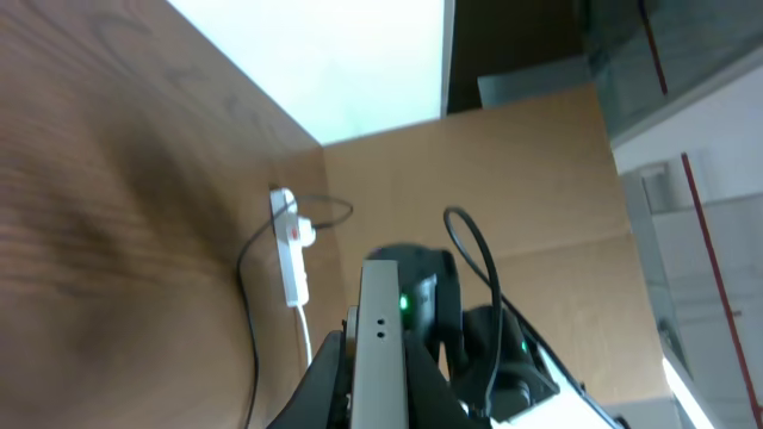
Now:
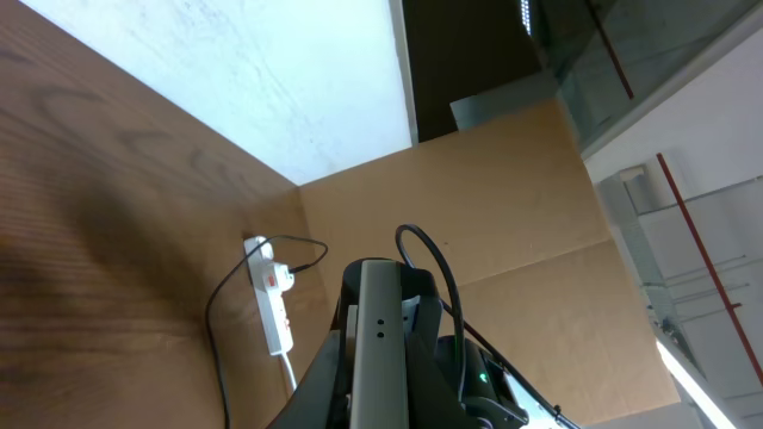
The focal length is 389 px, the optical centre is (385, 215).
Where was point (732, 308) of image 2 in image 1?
[732, 315]
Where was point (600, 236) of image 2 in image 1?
[618, 230]
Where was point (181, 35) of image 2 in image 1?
out of view
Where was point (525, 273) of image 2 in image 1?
[537, 256]
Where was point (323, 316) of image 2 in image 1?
[335, 277]
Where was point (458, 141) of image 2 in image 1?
[488, 117]
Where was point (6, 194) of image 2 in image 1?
[67, 117]
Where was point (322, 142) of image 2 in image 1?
[353, 102]
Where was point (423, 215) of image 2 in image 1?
[444, 187]
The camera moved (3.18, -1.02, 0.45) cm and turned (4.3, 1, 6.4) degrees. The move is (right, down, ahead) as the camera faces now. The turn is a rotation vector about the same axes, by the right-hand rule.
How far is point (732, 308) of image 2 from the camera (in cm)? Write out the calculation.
In image 1: (732, 315)
Lens distortion: small
With the camera's turn undone = (732, 315) rotated by (-4.3, -1, -6.4) degrees = (737, 305)
Parallax in x = 737 - 732 = 5 px, too small to triangulate
Depth by eye ≈ 261.6 cm
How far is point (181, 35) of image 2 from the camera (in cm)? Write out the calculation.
In image 1: out of view, so can't triangulate
Depth by eye ≈ 47.0 cm
